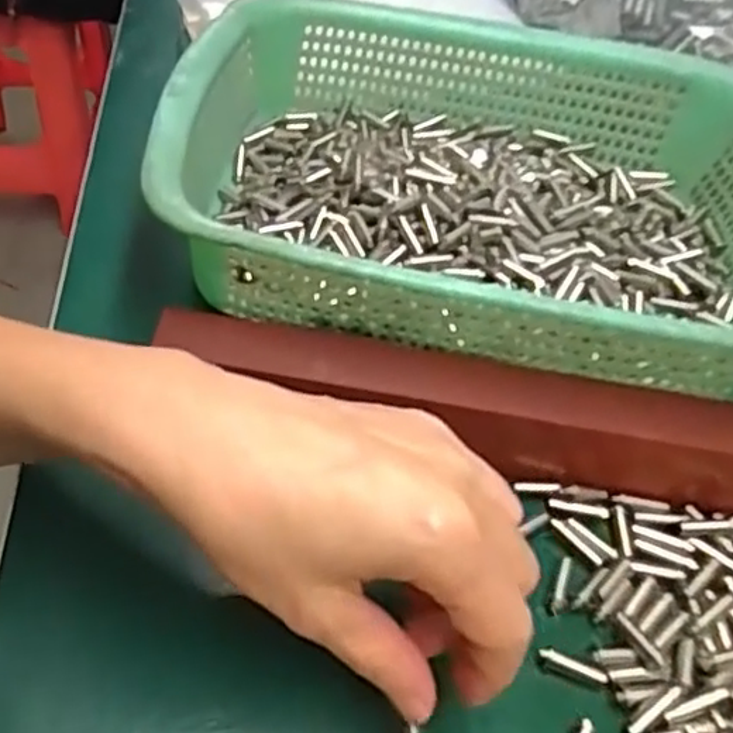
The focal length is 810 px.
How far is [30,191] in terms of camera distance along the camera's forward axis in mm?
1351

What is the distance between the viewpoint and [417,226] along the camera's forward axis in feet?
1.221

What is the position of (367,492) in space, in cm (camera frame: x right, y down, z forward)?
(-0.1, 3.1, 21.5)

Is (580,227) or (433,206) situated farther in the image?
(580,227)

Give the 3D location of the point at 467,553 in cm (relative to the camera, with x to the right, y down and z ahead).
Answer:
(2.3, 4.5, 21.8)

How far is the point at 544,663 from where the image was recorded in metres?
0.298

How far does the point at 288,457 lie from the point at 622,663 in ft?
0.502

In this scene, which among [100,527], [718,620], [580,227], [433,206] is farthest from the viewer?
[580,227]

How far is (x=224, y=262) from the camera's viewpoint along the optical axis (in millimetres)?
331

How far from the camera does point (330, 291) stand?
335 mm

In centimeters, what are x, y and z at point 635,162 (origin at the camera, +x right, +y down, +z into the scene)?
(14.8, -11.8, 48.8)

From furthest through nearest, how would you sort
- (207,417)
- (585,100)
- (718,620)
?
(585,100), (718,620), (207,417)

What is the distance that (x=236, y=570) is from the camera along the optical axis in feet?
0.717

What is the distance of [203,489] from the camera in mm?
211

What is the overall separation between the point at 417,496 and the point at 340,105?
0.319m

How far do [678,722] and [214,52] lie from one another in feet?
1.079

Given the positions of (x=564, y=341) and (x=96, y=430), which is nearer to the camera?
(x=96, y=430)

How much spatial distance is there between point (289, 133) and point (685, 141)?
0.704 ft

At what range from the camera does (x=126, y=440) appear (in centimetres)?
21.0

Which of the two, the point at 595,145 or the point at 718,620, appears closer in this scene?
the point at 718,620

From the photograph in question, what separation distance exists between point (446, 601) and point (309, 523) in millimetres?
41

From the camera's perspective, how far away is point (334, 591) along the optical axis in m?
0.227

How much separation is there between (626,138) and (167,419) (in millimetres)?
363
